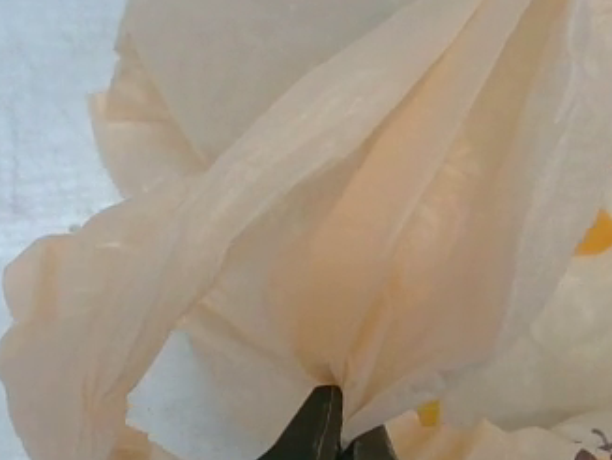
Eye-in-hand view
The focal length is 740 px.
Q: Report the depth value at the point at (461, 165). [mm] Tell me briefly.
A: 159 millimetres, roughly.
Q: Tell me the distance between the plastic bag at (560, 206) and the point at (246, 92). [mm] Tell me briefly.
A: My estimate is 140 millimetres.
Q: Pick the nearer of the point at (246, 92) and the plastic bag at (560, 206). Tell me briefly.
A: The plastic bag at (560, 206) is closest.
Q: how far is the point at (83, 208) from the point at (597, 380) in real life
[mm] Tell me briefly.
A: My estimate is 198 millimetres.
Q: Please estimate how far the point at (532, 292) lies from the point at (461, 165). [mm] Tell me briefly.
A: They're about 32 millimetres apart.
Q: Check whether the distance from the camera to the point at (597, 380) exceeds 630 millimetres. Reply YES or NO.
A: NO.
